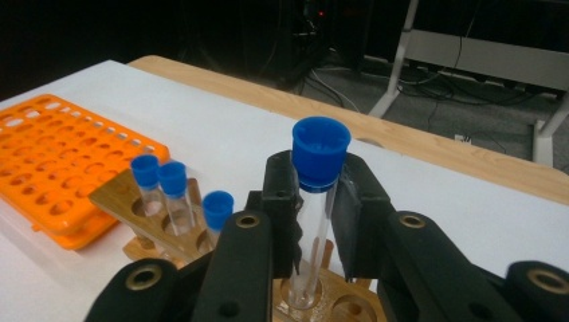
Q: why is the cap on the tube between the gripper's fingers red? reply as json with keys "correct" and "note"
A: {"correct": false, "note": "the cap on that tube is blue, not red"}
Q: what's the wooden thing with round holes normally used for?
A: holding test tubes upright
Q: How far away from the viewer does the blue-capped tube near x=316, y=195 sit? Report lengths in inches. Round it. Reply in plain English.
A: The scene depth at the blue-capped tube near x=316, y=195 is 3 inches.
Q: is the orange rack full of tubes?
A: no, it looks empty
